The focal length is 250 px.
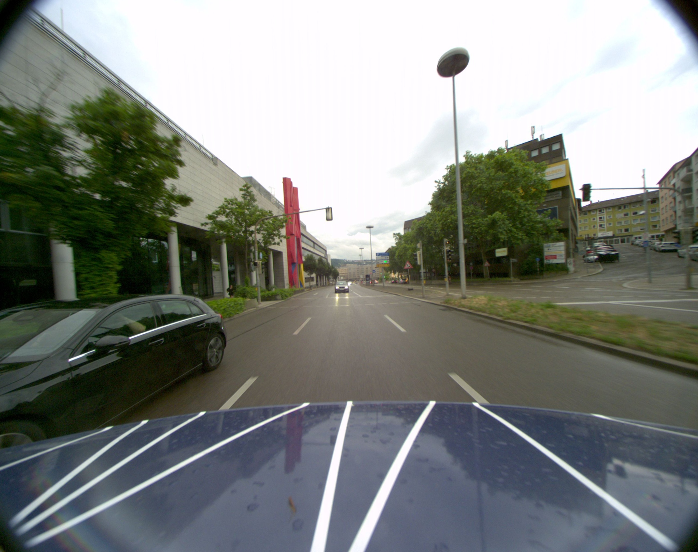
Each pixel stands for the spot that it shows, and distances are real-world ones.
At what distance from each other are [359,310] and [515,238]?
27715mm

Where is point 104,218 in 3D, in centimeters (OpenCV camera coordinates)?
(-776, -190, 774)

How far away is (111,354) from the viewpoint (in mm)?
2979

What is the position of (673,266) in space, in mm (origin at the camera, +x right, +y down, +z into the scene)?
(33856, -1298, 25672)

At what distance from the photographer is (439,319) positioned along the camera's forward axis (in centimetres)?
901

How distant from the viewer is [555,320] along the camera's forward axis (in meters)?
7.02

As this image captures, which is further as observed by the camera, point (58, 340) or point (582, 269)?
point (582, 269)

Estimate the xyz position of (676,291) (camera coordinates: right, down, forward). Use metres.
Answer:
(17.99, 0.72, 13.54)

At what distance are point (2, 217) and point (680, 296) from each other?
31618mm

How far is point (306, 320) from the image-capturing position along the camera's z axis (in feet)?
33.0

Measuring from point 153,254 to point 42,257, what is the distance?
972 cm

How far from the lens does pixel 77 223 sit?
7.55 meters

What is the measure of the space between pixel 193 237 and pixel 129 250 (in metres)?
19.4

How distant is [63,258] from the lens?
40.2 ft

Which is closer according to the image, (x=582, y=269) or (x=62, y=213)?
(x=62, y=213)

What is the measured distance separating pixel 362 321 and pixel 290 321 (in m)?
2.99

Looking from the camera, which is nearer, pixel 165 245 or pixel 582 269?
pixel 165 245

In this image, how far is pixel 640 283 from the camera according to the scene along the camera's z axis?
60.0 ft

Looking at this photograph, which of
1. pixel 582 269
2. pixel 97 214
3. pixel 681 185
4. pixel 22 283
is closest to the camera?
pixel 97 214

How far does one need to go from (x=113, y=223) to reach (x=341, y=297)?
1531cm

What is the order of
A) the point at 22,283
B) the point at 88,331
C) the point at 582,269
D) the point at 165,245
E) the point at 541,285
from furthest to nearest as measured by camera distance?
the point at 582,269 > the point at 541,285 > the point at 165,245 > the point at 22,283 > the point at 88,331

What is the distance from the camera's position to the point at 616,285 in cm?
1904

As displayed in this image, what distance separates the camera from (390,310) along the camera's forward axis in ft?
39.1
